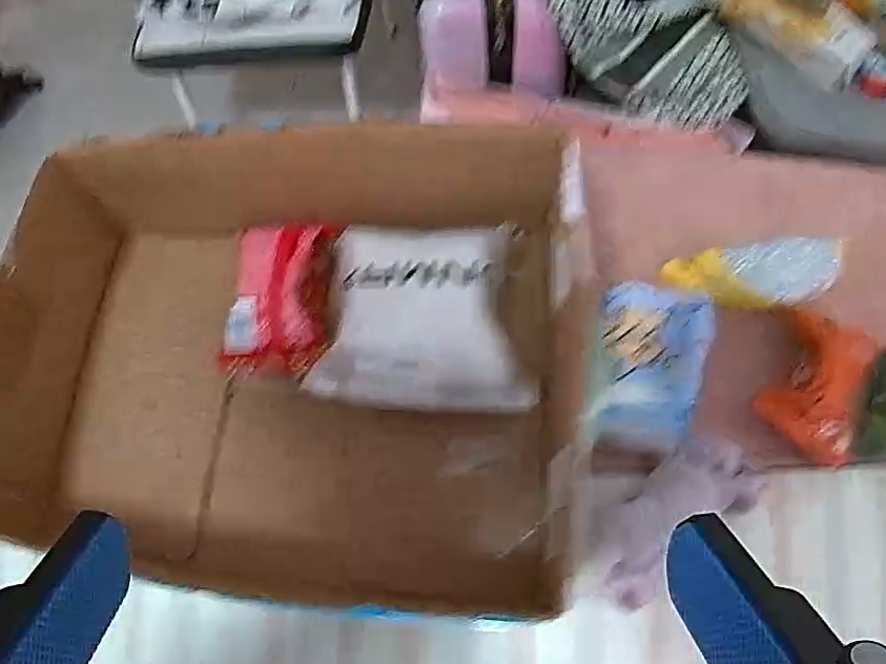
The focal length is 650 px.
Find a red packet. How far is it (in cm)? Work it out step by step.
Position in the image: (271, 303)
Edges: (273, 372), (286, 225)
Apparent span = √((286 - 273)² + (372 - 225)²) = 148 px
Real span ≈ 9.3 cm
Depth = focal length × real span / apparent span = 650 × 9.3 / 148 = 40.8 cm
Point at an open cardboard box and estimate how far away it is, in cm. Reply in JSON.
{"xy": [150, 418], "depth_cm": 39.7}
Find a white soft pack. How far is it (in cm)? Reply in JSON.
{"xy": [424, 318], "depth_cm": 34.3}
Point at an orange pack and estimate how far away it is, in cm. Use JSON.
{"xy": [818, 392], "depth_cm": 32.4}
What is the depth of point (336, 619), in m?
0.342
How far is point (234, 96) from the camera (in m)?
1.529
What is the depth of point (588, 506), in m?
0.350
